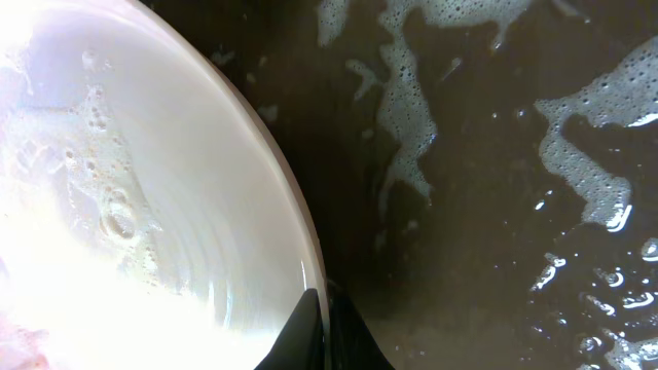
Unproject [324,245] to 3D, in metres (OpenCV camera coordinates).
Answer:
(0.000, 0.018, 0.096)

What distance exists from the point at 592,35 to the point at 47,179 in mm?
173

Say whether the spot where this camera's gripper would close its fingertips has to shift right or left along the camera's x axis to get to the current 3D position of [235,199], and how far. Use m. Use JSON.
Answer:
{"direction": "left", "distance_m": 0.027}

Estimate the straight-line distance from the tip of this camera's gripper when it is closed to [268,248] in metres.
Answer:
0.024

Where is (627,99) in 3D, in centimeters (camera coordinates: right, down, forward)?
(5.9, -1.6, 6.4)

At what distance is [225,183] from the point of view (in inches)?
3.99

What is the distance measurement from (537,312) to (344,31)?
82 millimetres

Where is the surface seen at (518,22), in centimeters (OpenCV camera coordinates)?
(3.9, -3.3, 6.7)

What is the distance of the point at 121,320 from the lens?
0.439ft

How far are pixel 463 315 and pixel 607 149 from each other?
5.1cm

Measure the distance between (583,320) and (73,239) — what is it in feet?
0.557

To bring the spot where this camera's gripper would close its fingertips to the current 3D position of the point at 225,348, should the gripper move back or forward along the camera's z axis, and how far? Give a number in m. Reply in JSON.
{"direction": "forward", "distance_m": 0.024}

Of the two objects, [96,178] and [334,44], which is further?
[96,178]

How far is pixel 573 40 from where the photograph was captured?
0.065m

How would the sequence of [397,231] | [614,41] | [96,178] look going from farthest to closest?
[96,178] → [397,231] → [614,41]

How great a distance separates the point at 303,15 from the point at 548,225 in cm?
7.5

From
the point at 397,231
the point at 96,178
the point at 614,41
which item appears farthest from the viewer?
the point at 96,178

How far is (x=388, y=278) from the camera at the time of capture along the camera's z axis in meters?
0.091

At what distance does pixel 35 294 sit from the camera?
147 millimetres

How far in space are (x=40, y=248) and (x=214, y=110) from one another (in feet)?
0.359

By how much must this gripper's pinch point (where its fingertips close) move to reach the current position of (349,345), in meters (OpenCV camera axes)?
(0.005, -0.005, -0.033)

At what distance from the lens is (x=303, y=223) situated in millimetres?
94

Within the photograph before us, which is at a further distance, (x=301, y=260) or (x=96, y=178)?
(x=96, y=178)

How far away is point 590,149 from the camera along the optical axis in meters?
0.068

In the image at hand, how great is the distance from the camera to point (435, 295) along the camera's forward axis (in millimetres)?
88

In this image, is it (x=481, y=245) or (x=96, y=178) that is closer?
(x=481, y=245)

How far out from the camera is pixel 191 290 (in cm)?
11.8
